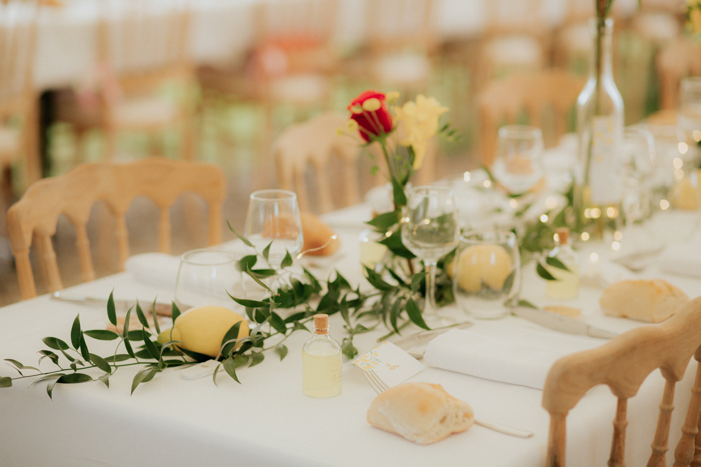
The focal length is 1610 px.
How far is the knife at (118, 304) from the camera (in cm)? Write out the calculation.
Edges: (51, 298), (171, 308)
Real size across the line of sight ≈ 15.8 cm
Size in pixels = √((171 - 51)² + (308 - 298)²) = 120 px
Depth = focal length × real size / size in pixels = 1610 × 15.8 / 120 = 212.0 cm
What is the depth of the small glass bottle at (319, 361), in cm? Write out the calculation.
Edges: (321, 314), (322, 397)
Real size across the line of sight ≈ 9.9 cm
Size in pixels = √((322 - 321)² + (397 - 314)²) = 83 px
Depth = focal length × real size / size in pixels = 1610 × 9.9 / 83 = 192.0 cm
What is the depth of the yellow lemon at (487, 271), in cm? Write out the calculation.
Edges: (457, 268), (512, 268)
Real size across the line of sight ≈ 7.1 cm
Size in pixels = 512 - 457 = 55 px
Depth = focal length × real size / size in pixels = 1610 × 7.1 / 55 = 207.8 cm
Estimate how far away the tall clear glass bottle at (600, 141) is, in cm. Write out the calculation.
Edges: (601, 20), (598, 236)
Real size across the line of sight ≈ 32.0 cm
Size in pixels = √((601 - 598)² + (236 - 20)²) = 216 px
Depth = focal length × real size / size in pixels = 1610 × 32.0 / 216 = 238.5 cm
